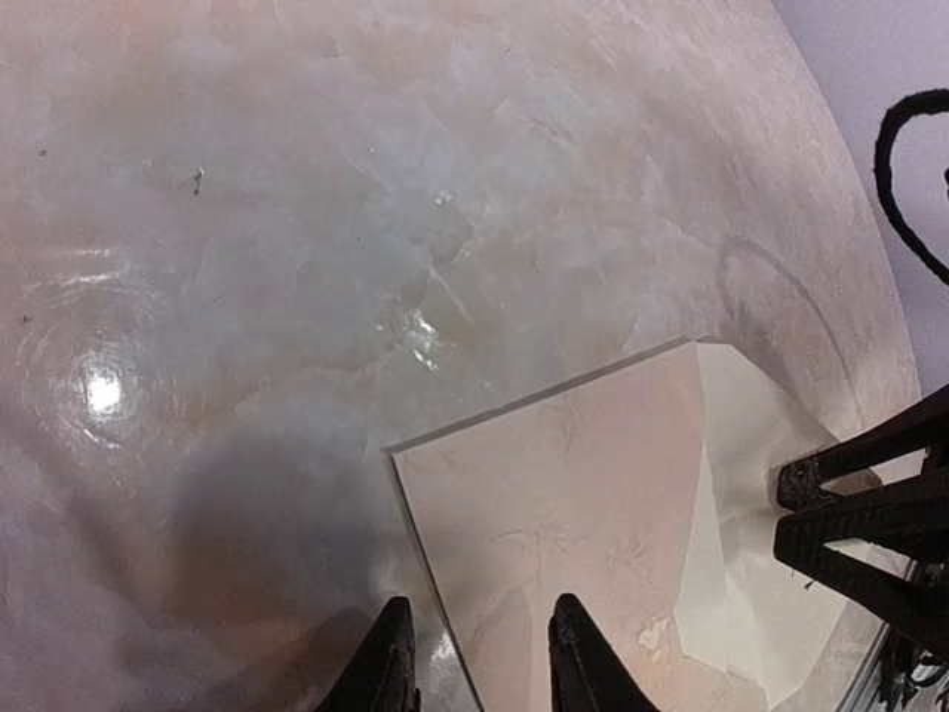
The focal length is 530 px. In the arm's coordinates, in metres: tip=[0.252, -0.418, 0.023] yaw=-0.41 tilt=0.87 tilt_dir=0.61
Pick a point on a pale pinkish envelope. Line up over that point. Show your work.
Pale pinkish envelope: pixel (598, 493)
Where the gripper would land: (446, 603)
Gap right in the image ≈ 0.046 m
Gap up in the image ≈ 0.023 m
Image right, in the arm's axes = (cos(yaw), sin(yaw)) = (cos(-0.41), sin(-0.41)) = (0.917, -0.399)
Image up, in the arm's axes = (-sin(yaw), cos(yaw)) = (0.399, 0.917)
Move = gap right × image right + gap up × image up = 0.046 × (0.917, -0.399) + 0.023 × (0.399, 0.917) = (0.051, 0.003) m
Target = tip + move = (0.252, -0.418) + (0.051, 0.003) = (0.303, -0.415) m
Distance to move = √(0.051² + 0.003²) = 0.051 m
Lined up before the move (within 0.02 m)? 0.051 ≥ 0.02, so no
